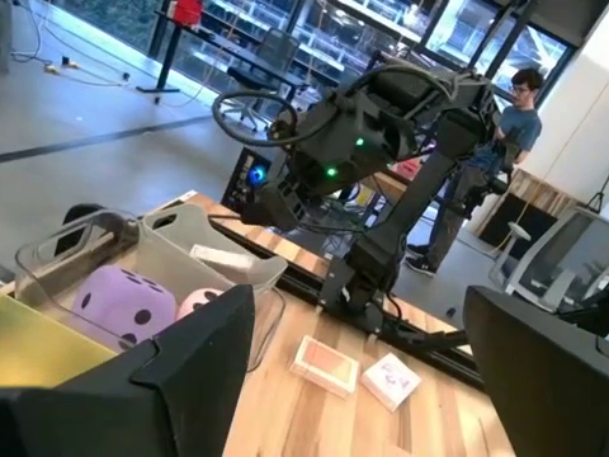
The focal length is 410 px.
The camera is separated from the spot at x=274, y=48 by 411cm.
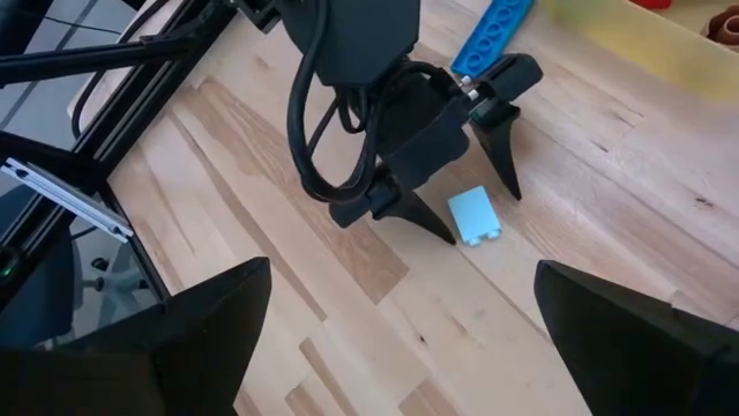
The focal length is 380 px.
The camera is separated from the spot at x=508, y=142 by 29cm.
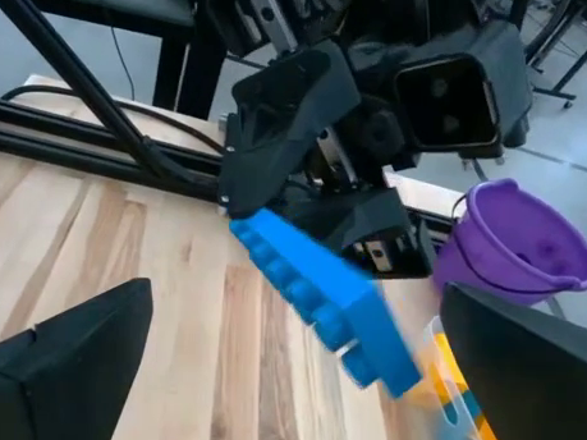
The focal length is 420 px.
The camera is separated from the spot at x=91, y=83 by 43cm.
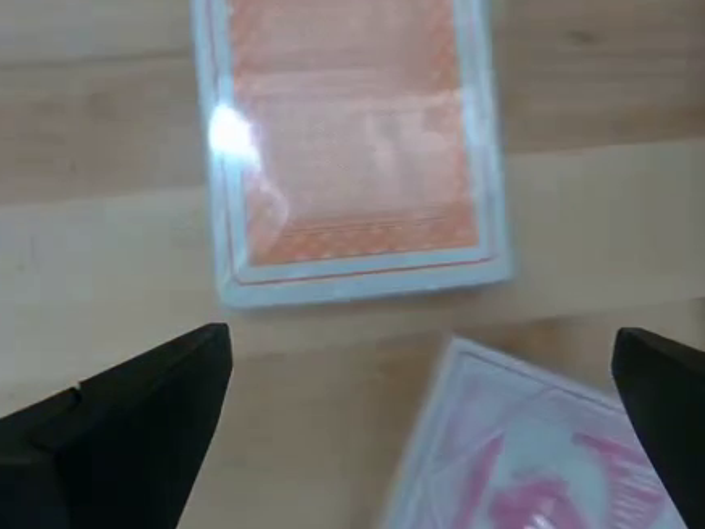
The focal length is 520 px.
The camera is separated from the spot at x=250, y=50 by 12cm.
